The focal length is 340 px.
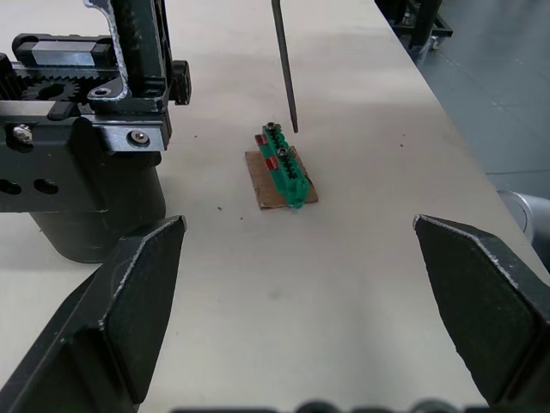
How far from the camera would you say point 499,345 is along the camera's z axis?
67 mm

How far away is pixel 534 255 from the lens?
0.14 m

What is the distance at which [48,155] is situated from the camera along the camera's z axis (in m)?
0.08

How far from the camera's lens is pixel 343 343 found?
11.4cm

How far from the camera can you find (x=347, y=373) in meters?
0.11

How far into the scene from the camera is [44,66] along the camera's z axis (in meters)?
0.11

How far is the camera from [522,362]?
62 mm

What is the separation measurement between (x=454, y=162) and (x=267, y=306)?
0.433 feet

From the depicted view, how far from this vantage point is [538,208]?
32.3cm

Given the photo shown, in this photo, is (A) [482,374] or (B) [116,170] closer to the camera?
(A) [482,374]

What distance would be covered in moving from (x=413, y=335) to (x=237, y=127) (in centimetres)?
13.9

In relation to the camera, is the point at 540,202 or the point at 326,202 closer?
the point at 326,202

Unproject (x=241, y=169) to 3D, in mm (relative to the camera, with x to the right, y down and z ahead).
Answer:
(-16, -18, 173)

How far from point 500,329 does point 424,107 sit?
0.19 m

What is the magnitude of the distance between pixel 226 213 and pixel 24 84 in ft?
0.28

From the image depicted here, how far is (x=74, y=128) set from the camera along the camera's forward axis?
0.268 ft

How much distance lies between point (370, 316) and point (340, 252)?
29 mm

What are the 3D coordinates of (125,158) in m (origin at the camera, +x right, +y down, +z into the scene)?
(-0.046, -0.014, 0.105)

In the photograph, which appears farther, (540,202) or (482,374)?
(540,202)

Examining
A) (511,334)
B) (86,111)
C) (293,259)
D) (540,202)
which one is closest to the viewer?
(511,334)

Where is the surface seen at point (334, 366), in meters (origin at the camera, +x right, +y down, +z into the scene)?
(0.020, 0.052, 0.109)

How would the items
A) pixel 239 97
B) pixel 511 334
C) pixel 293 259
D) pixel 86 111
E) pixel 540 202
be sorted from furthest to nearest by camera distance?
pixel 540 202
pixel 239 97
pixel 293 259
pixel 86 111
pixel 511 334
